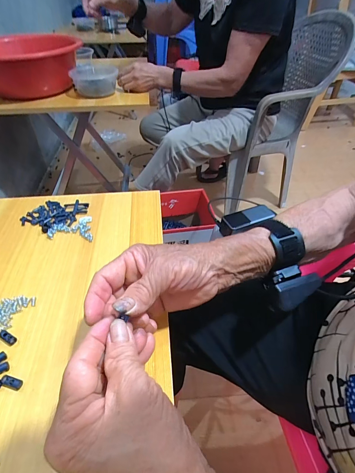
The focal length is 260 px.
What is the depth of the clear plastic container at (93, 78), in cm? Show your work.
Endpoints: (69, 74), (118, 74)
Actual size ≈ 15.3 cm
Apparent size = 118 − 69 = 49 px
Depth = focal length × actual size / apparent size = 260 × 15.3 / 49 = 81.2 cm
